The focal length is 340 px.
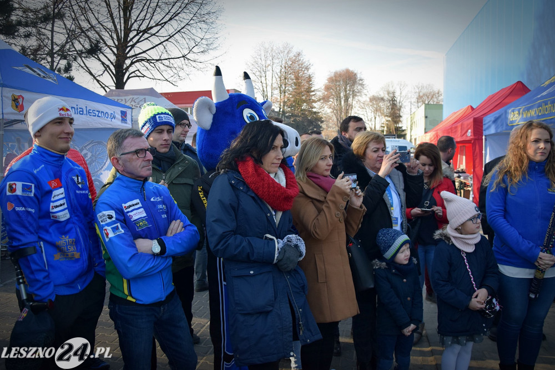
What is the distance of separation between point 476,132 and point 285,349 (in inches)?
349

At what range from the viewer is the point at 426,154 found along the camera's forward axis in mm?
3909

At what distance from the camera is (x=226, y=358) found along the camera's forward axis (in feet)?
7.65

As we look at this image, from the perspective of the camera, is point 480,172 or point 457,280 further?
point 480,172

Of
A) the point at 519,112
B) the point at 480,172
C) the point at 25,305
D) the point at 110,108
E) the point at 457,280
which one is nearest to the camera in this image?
the point at 25,305

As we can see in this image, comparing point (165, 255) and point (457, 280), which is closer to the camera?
point (165, 255)

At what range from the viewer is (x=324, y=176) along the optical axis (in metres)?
2.75

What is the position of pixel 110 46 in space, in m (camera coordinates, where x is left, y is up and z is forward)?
(6.43, 5.36, 13.17)

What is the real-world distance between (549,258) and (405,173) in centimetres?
130

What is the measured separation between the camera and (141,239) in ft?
6.95

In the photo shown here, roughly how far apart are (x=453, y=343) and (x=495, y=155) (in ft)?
20.9

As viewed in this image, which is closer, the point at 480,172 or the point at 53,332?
the point at 53,332

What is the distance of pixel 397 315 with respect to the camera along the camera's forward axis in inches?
102

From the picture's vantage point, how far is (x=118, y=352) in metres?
3.36

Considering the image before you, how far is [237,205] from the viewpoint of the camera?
2066mm

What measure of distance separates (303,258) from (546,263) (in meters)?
1.85

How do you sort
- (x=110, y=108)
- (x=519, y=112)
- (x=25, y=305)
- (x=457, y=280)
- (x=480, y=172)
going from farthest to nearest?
1. (x=480, y=172)
2. (x=110, y=108)
3. (x=519, y=112)
4. (x=457, y=280)
5. (x=25, y=305)

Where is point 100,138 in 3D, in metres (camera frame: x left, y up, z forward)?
(4.02, 1.05, 7.75)

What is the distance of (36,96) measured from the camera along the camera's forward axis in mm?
5253

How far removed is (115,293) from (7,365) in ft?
2.06

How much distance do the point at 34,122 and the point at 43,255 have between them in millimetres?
868

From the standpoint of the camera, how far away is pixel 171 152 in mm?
3153

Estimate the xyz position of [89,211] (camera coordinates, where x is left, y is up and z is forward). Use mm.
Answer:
(1307, -183, 2376)
